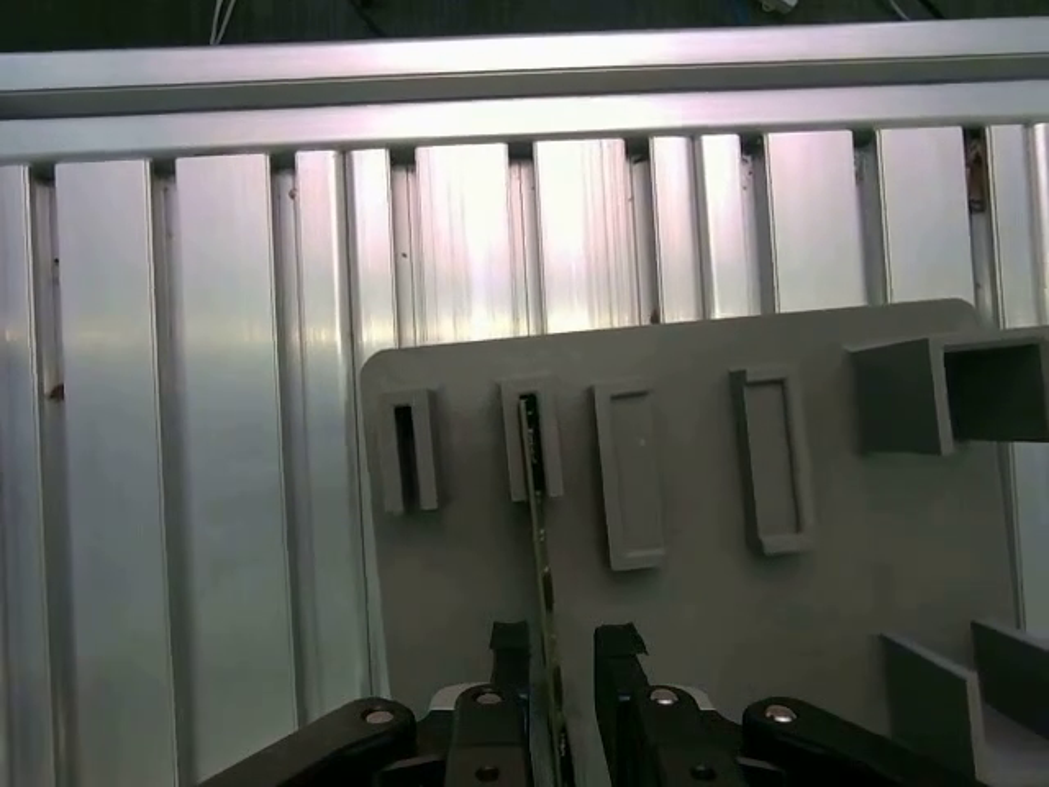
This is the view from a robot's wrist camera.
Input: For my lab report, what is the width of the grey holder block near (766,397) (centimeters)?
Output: 2.0 cm
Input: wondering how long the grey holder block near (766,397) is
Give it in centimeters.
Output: 5.7 cm
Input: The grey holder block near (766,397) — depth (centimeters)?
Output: 20.3 cm
